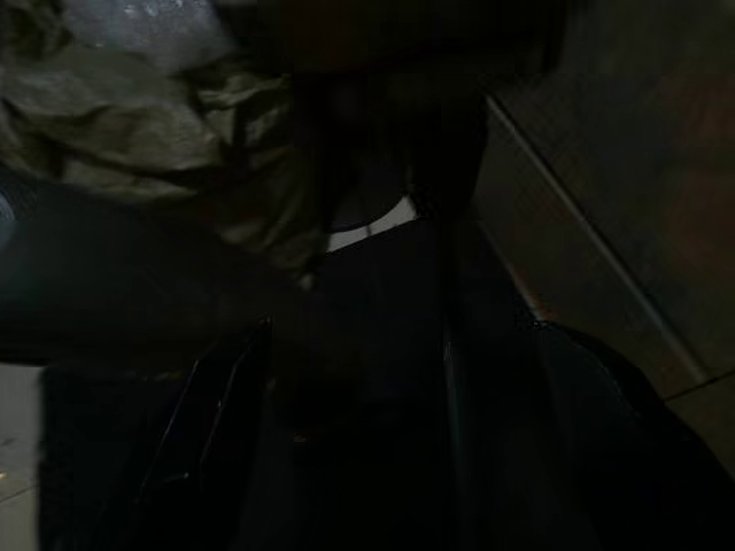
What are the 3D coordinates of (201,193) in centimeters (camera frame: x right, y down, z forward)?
(-23.8, -10.9, 67.0)

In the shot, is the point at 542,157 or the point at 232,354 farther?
the point at 542,157

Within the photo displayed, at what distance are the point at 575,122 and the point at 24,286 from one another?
427mm

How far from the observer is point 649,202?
1.215 feet

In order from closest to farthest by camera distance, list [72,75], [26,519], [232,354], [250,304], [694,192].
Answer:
[232,354], [250,304], [694,192], [72,75], [26,519]

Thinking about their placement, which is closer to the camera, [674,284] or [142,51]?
[674,284]

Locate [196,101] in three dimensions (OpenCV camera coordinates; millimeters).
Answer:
(-228, -225, 621)

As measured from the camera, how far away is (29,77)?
0.582 metres

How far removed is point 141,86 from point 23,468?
0.657 metres

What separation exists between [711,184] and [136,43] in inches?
26.23

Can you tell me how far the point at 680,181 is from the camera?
33.4 centimetres

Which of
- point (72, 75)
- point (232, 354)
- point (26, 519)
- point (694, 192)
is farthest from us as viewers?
point (26, 519)

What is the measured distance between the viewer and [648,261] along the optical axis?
399 millimetres

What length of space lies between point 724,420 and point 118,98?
2.423ft

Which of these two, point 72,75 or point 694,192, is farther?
point 72,75

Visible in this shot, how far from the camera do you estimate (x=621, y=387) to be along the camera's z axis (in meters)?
0.080

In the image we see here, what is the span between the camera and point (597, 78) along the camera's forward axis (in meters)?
0.371

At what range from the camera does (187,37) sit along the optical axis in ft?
1.944

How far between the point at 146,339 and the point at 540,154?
1.435ft

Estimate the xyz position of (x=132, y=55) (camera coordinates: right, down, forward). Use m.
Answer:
(-0.319, -0.291, 0.631)

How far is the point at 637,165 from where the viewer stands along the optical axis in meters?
0.367

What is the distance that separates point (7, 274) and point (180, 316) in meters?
0.075

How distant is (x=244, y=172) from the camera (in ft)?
2.215
